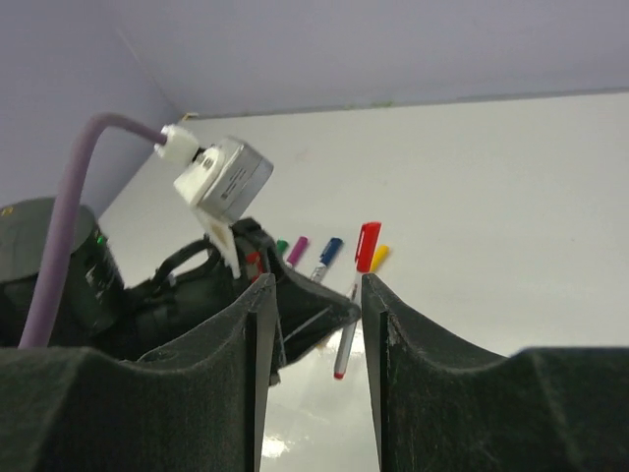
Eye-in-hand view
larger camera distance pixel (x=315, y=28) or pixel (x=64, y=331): Pixel (x=315, y=28)
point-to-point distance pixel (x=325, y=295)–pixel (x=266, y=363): 0.172 metres
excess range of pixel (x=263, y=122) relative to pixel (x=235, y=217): 0.547 metres
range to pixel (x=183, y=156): 0.223 metres
